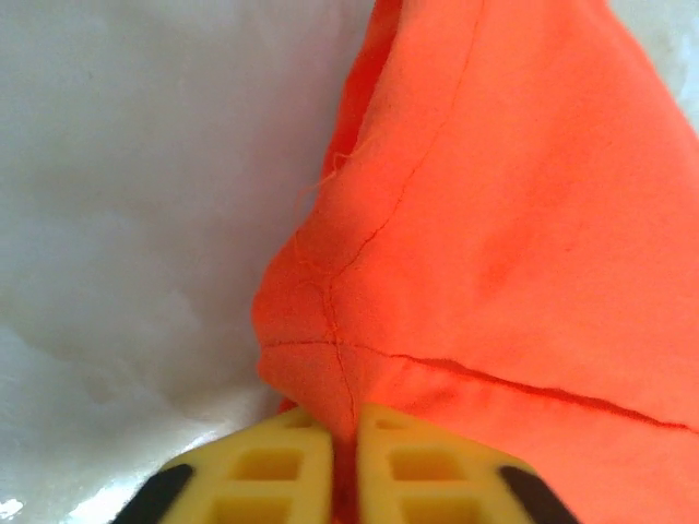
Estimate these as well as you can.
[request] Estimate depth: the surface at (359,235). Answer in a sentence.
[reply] Seen from the camera, the surface at (359,235) lies at a depth of 10.9 cm.
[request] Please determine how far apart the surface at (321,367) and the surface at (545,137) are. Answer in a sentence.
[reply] The distance of the surface at (321,367) from the surface at (545,137) is about 10.7 cm.
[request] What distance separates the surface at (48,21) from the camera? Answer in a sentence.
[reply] Along the camera's viewing axis, the surface at (48,21) is 7.7 cm out.
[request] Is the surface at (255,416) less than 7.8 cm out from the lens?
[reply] No
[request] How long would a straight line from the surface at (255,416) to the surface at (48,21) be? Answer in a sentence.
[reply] Between the surface at (255,416) and the surface at (48,21), the distance is 9.2 cm.
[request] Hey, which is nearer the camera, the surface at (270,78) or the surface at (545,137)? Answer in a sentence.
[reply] Between the surface at (270,78) and the surface at (545,137), the one more in the foreground is the surface at (270,78).
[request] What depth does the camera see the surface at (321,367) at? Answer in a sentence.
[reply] The surface at (321,367) sits 8.6 cm from the camera.
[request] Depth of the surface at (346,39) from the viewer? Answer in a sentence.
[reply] The surface at (346,39) lies at roughly 10.4 cm from the camera.
